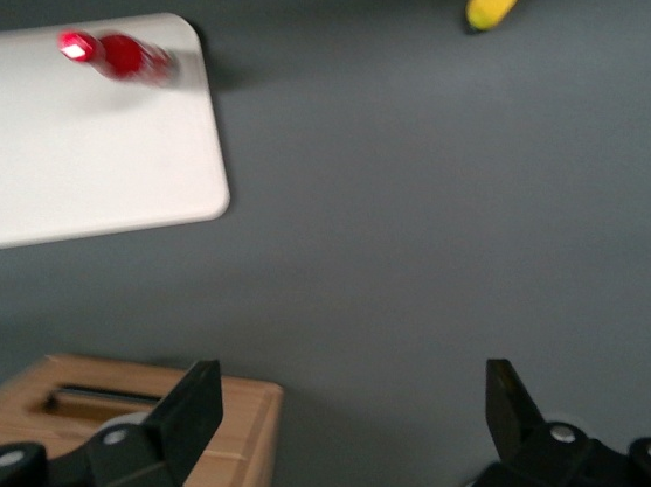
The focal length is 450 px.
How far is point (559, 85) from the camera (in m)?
0.622
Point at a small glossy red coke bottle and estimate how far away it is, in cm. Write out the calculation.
Location: (118, 55)
Edge pixels: (108, 77), (123, 34)
Size in the image = sqrt((123 - 108)**2 + (77 - 34)**2) = 46 px
True size ~ 4.3 cm
Distance from the camera = focal length * true size / size in the image = 450 * 4.3 / 46 = 42.1 cm
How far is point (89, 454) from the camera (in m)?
0.091
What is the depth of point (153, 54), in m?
0.488
